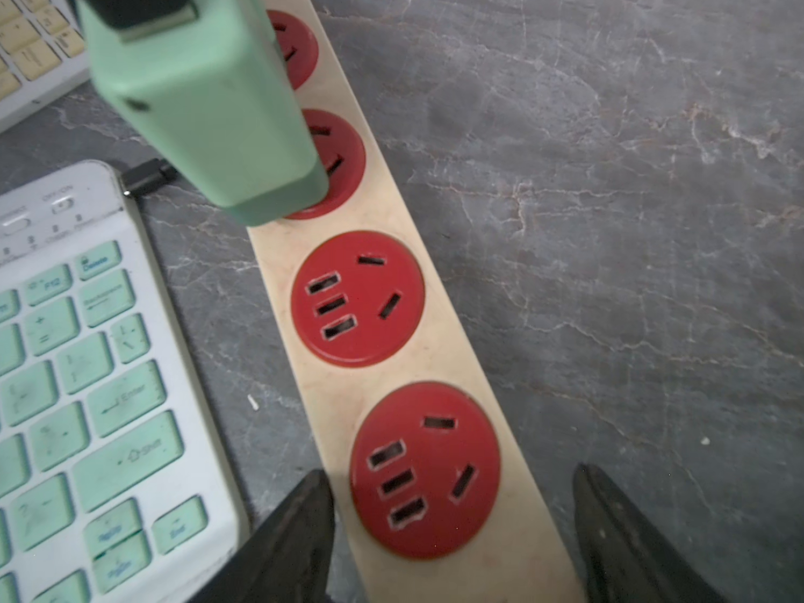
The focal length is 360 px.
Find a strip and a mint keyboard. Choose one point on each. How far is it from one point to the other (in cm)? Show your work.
Strip: at (318, 387), depth ≈ 9.1 cm
Mint keyboard: at (62, 376), depth ≈ 11.6 cm
Offset across the image ≈ 9.2 cm
Depth offset = 11.6 - 9.1 = 2.5 cm
Distance = sqrt(offset across the image^2 + depth offset^2) = sqrt(9.2^2 + 2.5^2) = 9.5 cm
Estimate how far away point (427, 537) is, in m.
0.08
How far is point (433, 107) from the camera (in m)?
0.16
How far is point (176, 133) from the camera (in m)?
0.06
